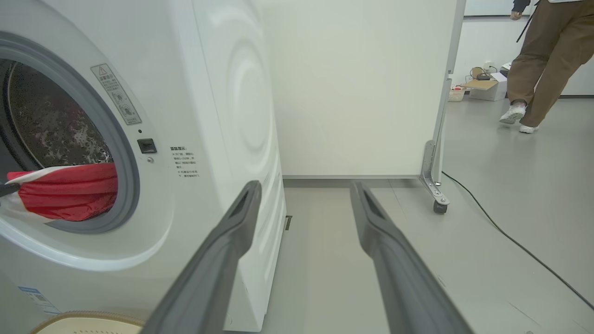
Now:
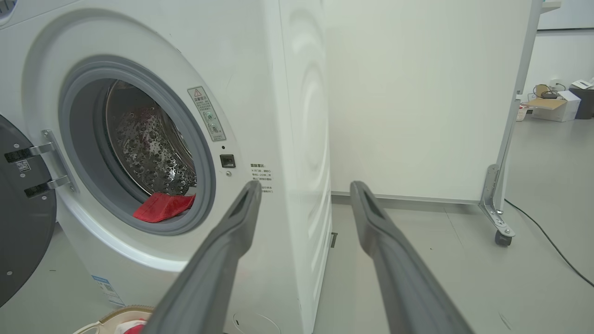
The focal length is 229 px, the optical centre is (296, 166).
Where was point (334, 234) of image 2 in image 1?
[288, 216]
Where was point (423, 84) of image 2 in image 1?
[365, 65]
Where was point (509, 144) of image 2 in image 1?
[443, 121]
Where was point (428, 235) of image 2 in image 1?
hidden
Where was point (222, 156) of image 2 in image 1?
[139, 140]
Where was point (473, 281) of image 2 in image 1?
[414, 247]
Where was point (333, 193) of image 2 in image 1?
[285, 177]
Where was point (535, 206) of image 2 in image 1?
[468, 177]
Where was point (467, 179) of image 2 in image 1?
[408, 155]
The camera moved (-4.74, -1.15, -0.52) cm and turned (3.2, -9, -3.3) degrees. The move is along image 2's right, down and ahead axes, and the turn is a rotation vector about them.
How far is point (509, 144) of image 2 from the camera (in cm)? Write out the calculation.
Match in image 1: (443, 121)
Lens distortion: too large to triangulate
Depth ≈ 73.7 cm
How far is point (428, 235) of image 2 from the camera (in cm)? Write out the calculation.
Match in image 1: hidden, so can't triangulate
Depth ≈ 81.6 cm
